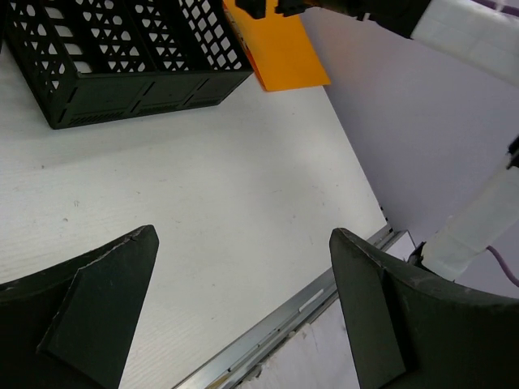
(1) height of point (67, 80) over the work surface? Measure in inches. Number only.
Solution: 2.9
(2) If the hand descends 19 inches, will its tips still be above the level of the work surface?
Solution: No
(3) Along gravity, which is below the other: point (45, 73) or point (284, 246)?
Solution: point (284, 246)
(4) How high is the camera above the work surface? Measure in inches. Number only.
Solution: 12.8
